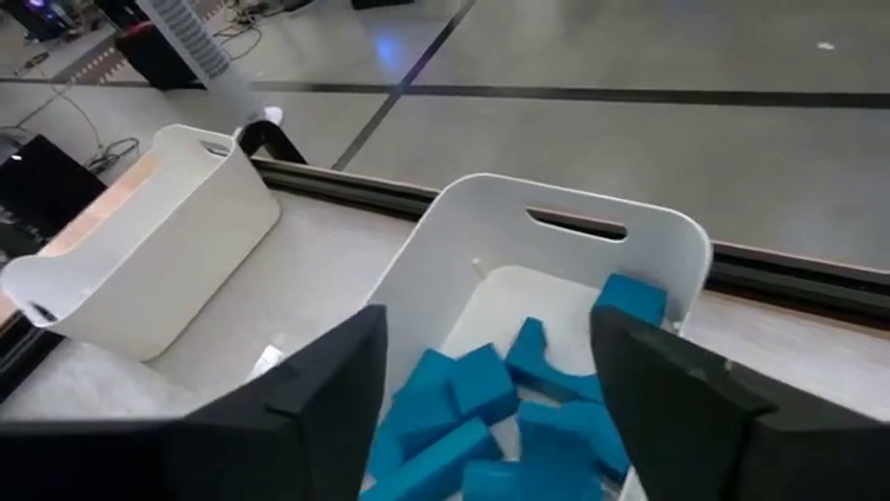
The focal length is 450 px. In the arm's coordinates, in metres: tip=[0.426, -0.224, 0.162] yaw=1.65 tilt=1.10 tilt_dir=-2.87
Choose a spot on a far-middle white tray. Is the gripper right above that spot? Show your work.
Far-middle white tray: at (556, 209)
Spot straight below the gripper: (565, 468)
Error right in the image ≈ 0.021 m
Error up in the image ≈ 0.126 m
Image right, in the arm's axes = (cos(yaw), sin(yaw)) = (cos(1.65), sin(1.65)) = (-0.079, 0.997)
Image up, in the arm's axes = (-sin(yaw), cos(yaw)) = (-0.997, -0.079)
Move = error right * image right + error up * image up = 0.021 * (-0.079, 0.997) + 0.126 * (-0.997, -0.079) = (-0.127, 0.011) m
New position = tip + move = (0.426, -0.224) + (-0.127, 0.011) = (0.299, -0.213) m
Distance to move = sqrt((-0.127)^2 + 0.011^2) = 0.127 m
Lined up (within 0.02 m)? 0.127 >= 0.02, so no
